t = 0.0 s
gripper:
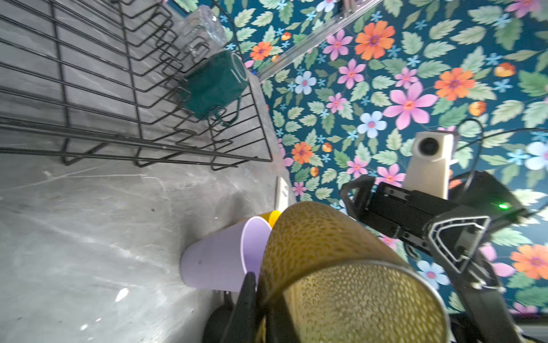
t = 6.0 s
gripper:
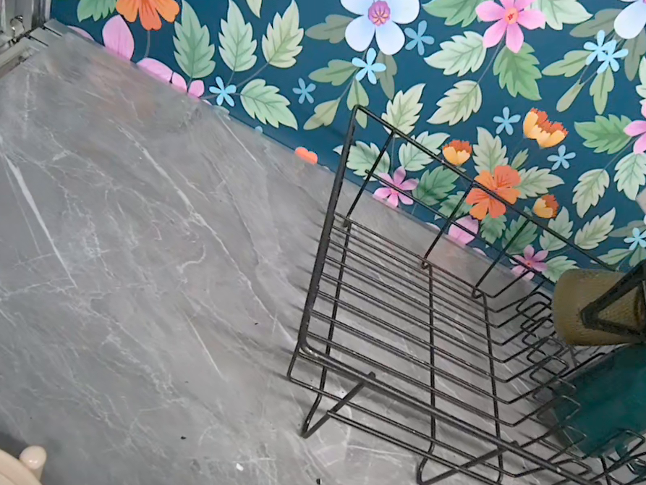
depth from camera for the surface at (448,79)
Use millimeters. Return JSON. {"estimate_mm": 611}
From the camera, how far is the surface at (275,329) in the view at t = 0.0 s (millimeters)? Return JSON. {"estimate_mm": 60}
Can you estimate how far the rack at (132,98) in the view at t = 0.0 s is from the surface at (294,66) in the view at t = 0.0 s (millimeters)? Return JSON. {"estimate_mm": 689}
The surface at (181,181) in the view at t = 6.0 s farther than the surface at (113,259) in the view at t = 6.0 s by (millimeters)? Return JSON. {"estimate_mm": 100}
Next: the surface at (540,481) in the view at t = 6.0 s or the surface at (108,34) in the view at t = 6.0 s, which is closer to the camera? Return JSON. {"estimate": "surface at (540,481) in the view at t = 6.0 s"}
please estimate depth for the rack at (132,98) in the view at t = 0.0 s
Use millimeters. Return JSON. {"estimate_mm": 298}
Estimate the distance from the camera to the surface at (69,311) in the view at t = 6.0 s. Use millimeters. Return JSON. {"estimate_mm": 365}
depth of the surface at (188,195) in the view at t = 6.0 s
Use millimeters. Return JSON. {"estimate_mm": 502}
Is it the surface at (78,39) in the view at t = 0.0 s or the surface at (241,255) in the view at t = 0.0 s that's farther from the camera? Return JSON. {"estimate": "surface at (78,39) in the view at t = 0.0 s"}
